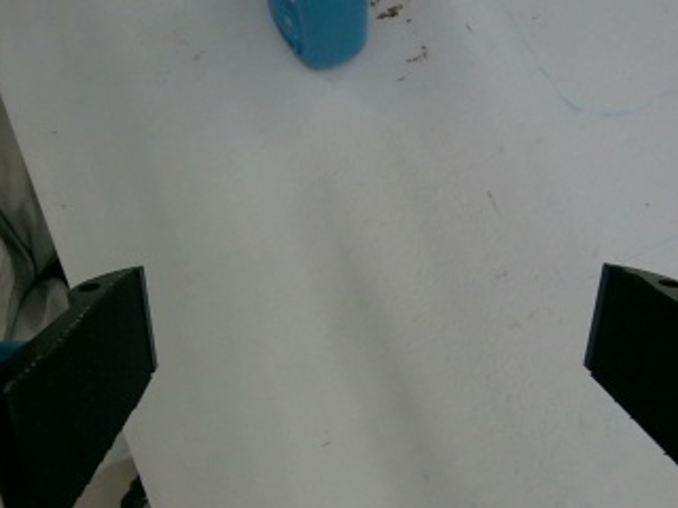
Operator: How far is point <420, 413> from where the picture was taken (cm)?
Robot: 24.6 cm
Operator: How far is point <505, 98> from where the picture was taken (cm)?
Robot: 26.9 cm
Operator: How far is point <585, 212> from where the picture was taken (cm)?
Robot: 26.0 cm
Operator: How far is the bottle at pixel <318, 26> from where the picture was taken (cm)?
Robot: 23.6 cm
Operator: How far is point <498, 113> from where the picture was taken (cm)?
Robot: 26.8 cm
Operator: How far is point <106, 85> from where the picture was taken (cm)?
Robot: 27.4 cm
